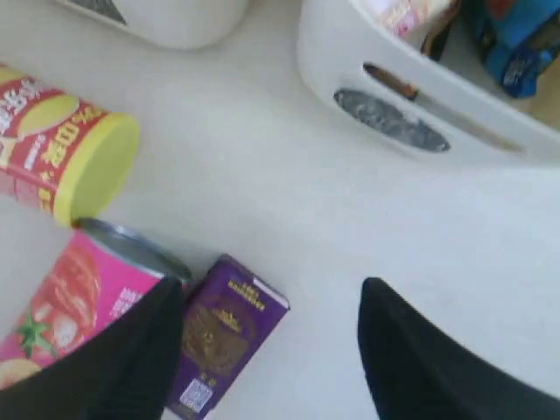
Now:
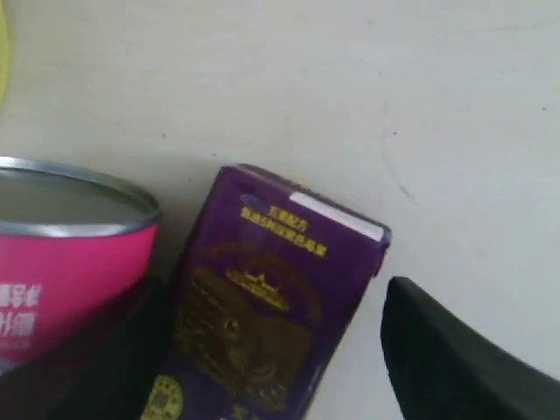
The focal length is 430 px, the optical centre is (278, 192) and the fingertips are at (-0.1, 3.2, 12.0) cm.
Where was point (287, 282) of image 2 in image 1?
[243, 319]
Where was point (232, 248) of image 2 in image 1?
[218, 298]
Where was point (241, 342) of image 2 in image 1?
[211, 344]
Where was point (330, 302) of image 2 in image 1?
[258, 332]
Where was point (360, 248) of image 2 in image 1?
[277, 310]
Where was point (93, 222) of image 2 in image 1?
[161, 272]
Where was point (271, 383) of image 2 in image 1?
[224, 363]
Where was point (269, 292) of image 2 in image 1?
[233, 322]
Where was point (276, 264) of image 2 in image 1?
[239, 309]
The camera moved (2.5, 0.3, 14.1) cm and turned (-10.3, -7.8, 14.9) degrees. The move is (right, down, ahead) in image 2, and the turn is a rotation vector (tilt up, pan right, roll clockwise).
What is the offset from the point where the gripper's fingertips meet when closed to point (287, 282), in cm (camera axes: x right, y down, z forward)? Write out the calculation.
Same point in image 1: (243, 319)
Lens distortion: small
With the camera's turn undone = (243, 319) rotated by (10.3, 7.8, -14.9) degrees = (324, 236)
Disparity in y = 236 − 282 = -46 px
Pixels from centre = 236 − 192 = 44 px
Depth = (focal length × move down − pixels from centre × move ahead) / disparity = (430 × 0.3 − 44 × 14.1) / (-46) = (129 − 620.4) / (-46) = -491.4 / (-46) = 10.7 cm
Right of the camera = (x − centre x) × depth / focal length = (287 − 278) × 10.7 / 430 = 0.2 cm
Down from the camera = (y − centre y) × depth / focal length = (282 − 192) × 10.7 / 430 = 2.2 cm
Offset = (right, down, depth) − fingertips = (0.2, 2.2, 10.7) − (-0.1, 3.2, 12.0) = (0.3, -1.0, -1.3) cm
Between the fingers? maybe
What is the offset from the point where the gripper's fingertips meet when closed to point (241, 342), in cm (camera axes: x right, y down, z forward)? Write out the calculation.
Same point in image 1: (211, 344)
Lens distortion: small
With the camera's turn undone = (211, 344) rotated by (10.3, 7.8, -14.9) degrees = (301, 265)
Disparity in y = 265 − 342 = -77 px
Pixels from centre = 265 − 192 = 73 px
Depth = (focal length × move down − pixels from centre × move ahead) / disparity = (430 × 0.3 − 73 × 14.1) / (-77) = (129 − 1029.3) / (-77) = -900.3 / (-77) = 11.7 cm
Right of the camera = (x − centre x) × depth / focal length = (241 − 278) × 11.7 / 430 = -1.0 cm
Down from the camera = (y − centre y) × depth / focal length = (342 − 192) × 11.7 / 430 = 4.1 cm
Offset = (right, down, depth) − fingertips = (-1.0, 4.1, 11.7) − (-0.1, 3.2, 12.0) = (-0.9, 0.9, -0.3) cm
Between the fingers? yes
